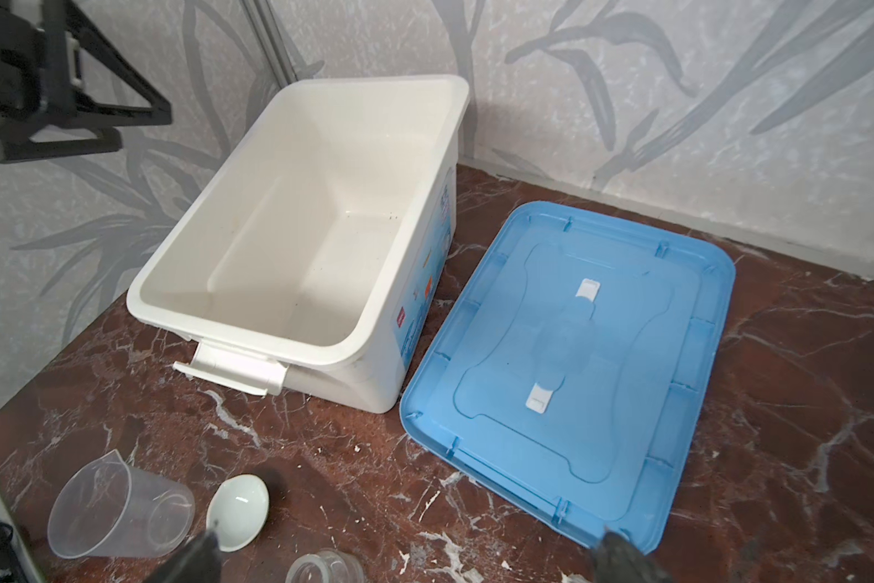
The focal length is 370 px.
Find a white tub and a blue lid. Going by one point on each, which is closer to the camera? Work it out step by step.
White tub: pixel (292, 272), depth ≈ 50.1 cm
Blue lid: pixel (554, 397), depth ≈ 37.4 cm
Depths: 37.4 < 50.1
Answer: blue lid
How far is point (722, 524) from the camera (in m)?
0.303
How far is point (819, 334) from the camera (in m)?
0.358
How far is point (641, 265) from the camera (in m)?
0.425
